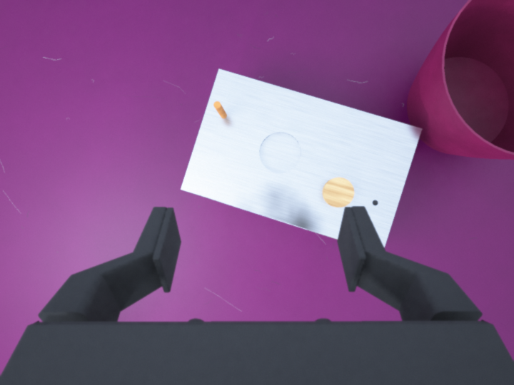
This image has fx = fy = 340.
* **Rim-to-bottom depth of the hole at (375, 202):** 0.4 inches
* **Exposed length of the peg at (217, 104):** 1.4 inches
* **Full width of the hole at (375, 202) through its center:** 0.2 inches
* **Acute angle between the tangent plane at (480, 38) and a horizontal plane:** 79°
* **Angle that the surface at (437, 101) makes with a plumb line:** 6°
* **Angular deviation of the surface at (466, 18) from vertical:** 8°
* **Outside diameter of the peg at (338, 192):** 1.0 inches
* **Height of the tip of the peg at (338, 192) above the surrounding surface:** 0.3 inches
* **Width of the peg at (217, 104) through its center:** 0.2 inches
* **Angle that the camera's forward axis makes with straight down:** 3°
